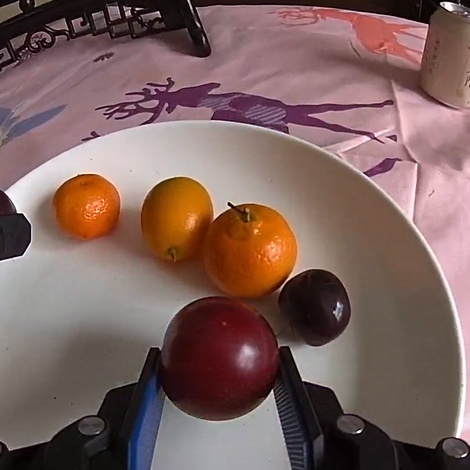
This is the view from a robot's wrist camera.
The straight-line distance between the smooth orange citrus located at column 176, row 214 and the pale drink can located at column 461, row 43 is 26.7 cm.
From the image, the width of the smooth orange fruit located at column 251, row 251 is estimated at 3.8 cm.
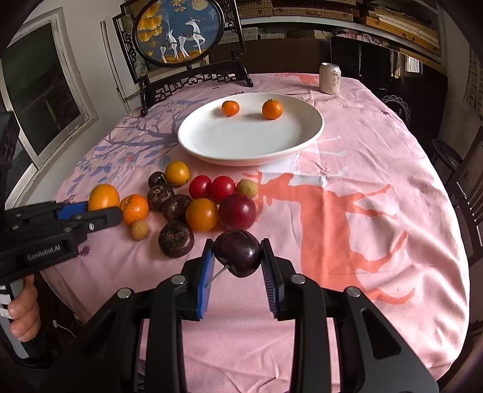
The straight-line distance between the drink can located at column 329, row 73 and the dark cherry located at column 237, row 248 is 52.5 cm.
From the image, the width of the dark cherry located at column 237, row 248 is estimated at 3.0 cm.
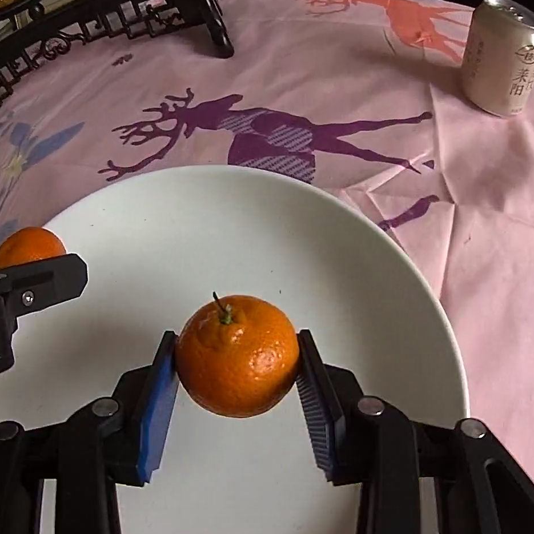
The straight-line distance between the mandarin located at column 236, row 352 and the drink can located at column 506, row 42 is 26.5 cm.
From the image, the width of the mandarin located at column 236, row 352 is estimated at 3.9 cm.
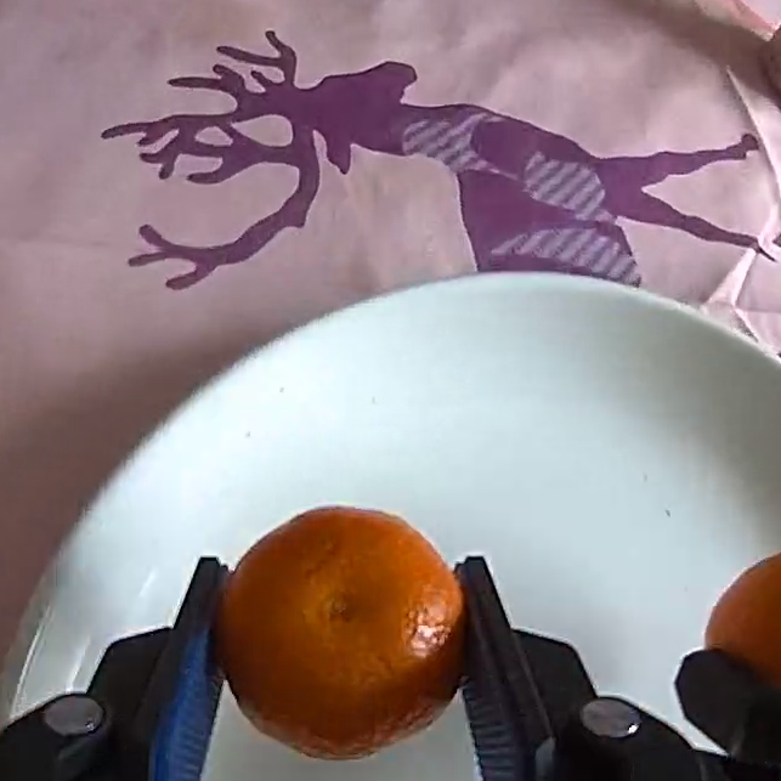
From the image, the width of the orange located at column 340, row 610 is estimated at 3.6 cm.
